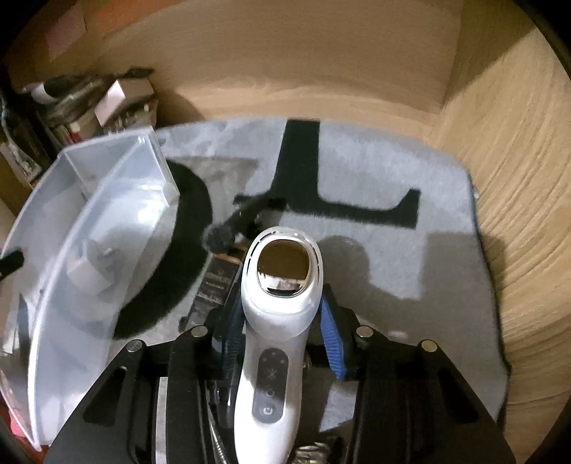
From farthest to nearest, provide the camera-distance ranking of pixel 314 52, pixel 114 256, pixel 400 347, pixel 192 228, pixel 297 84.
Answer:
pixel 297 84
pixel 314 52
pixel 192 228
pixel 114 256
pixel 400 347

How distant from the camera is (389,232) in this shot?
0.543 ft

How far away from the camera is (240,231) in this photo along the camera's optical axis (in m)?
0.155

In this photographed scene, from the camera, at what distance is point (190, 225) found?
17.6 centimetres

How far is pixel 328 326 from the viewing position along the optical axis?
8.8cm

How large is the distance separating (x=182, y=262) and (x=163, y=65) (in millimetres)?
296

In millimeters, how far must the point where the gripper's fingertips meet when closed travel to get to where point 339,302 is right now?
39

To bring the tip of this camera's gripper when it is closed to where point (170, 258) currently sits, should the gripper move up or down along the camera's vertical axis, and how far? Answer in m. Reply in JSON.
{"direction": "up", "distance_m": 0.020}

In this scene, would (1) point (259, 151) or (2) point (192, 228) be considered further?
(1) point (259, 151)

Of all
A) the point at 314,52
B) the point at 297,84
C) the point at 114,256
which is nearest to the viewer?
the point at 114,256

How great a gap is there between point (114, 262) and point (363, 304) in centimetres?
18.4

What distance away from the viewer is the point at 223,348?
0.236 ft

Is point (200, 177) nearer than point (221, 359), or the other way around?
point (221, 359)

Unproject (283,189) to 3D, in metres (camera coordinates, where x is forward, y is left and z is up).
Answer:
(0.193, -0.003, 0.042)

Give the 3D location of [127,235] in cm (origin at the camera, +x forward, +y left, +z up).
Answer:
(17.1, 14.2, 0.2)

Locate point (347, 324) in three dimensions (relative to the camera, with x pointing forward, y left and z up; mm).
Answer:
(80, -27, -35)

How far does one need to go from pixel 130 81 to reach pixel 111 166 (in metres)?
0.153

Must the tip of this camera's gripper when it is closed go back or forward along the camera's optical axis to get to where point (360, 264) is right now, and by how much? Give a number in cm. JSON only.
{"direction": "forward", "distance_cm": 2.3}

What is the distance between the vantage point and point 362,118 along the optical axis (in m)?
0.264

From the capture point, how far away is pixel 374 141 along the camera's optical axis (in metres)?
0.213

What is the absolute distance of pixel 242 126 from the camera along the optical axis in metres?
0.248

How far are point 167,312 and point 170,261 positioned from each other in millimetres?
42

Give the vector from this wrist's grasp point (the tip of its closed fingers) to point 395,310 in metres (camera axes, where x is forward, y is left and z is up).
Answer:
(0.002, -0.078, -0.014)

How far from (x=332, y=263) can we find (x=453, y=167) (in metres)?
0.176

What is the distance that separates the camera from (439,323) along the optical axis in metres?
0.120

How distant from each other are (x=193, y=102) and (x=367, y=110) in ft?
0.836
